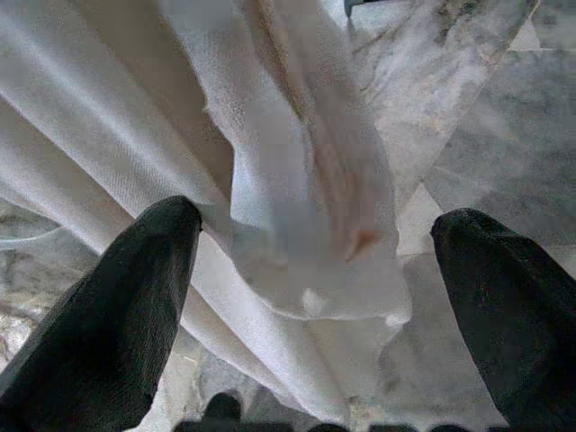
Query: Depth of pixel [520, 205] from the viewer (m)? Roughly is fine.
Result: ~0.67 metres
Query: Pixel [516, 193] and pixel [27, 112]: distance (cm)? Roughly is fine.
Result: ~77 centimetres
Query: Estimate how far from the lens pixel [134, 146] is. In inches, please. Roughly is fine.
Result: ~4 inches
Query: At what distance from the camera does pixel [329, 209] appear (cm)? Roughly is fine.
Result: ~9 centimetres
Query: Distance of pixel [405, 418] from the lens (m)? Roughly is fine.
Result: ~0.56 metres
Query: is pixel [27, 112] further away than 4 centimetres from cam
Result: Yes
